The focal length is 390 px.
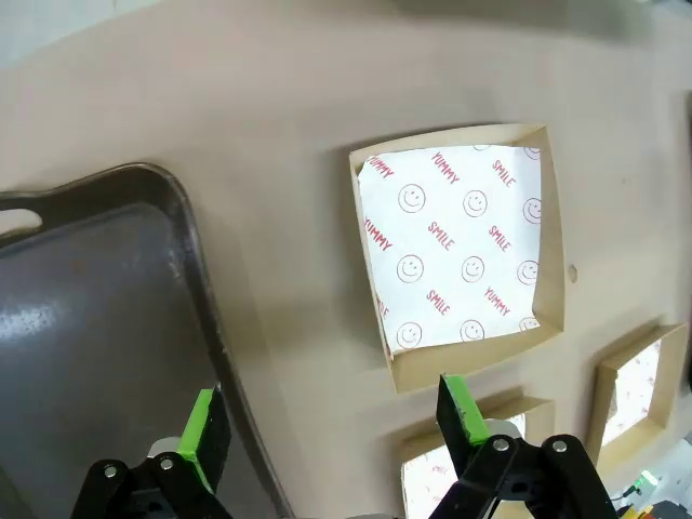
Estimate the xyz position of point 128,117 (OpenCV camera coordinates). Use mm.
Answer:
(-125, -89, 198)

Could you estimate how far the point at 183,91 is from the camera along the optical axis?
0.20m

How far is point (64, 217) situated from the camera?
19.4 centimetres

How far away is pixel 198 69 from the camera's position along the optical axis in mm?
202

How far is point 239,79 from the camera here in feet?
0.68

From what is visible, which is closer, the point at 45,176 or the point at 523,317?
the point at 45,176

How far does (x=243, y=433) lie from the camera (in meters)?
0.24

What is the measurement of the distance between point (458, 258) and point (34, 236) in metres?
0.28

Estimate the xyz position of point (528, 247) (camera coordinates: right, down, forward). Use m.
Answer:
(0.133, -0.014, 0.254)

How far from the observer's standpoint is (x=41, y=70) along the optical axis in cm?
17.8

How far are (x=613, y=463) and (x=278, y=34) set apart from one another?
507 millimetres

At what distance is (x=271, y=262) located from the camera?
0.758 feet

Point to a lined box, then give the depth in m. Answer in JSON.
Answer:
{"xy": [461, 249], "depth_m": 0.252}

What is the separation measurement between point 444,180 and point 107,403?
0.27 metres

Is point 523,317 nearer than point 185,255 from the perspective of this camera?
No

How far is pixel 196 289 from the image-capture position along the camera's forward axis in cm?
21.6

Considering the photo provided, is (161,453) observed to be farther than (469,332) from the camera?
No

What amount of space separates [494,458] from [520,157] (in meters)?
0.20
